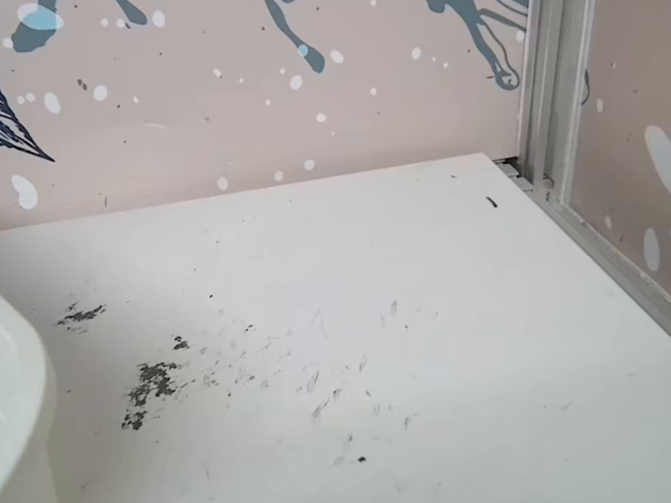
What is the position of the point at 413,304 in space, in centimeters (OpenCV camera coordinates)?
(4.8, 3.1, 34.6)

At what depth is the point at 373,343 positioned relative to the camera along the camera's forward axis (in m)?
0.32

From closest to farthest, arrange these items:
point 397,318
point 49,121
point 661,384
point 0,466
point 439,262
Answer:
point 0,466, point 661,384, point 397,318, point 439,262, point 49,121

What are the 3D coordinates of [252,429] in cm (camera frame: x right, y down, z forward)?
(-4.0, 8.1, 27.3)

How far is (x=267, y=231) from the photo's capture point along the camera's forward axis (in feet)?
1.42

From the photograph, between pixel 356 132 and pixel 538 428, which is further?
pixel 356 132

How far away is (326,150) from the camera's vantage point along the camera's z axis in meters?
0.51

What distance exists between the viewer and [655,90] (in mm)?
383

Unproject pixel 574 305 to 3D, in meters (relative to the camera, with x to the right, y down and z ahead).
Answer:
(0.142, 0.030, 0.333)

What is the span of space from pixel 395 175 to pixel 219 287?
0.638 feet

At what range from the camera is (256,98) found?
483 mm

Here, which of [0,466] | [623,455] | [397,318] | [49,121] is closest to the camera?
[0,466]

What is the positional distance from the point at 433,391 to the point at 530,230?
0.559 feet

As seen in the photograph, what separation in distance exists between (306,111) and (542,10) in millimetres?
209

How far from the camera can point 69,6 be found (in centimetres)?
43.2

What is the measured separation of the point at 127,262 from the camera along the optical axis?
41.2 cm

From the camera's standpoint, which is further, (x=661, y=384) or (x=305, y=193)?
(x=305, y=193)

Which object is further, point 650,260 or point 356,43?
point 356,43

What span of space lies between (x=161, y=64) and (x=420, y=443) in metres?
0.35

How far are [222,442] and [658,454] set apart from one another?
196mm

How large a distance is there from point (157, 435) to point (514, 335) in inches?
7.70

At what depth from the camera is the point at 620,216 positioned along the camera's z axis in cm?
44.5

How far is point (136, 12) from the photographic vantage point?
1.444ft
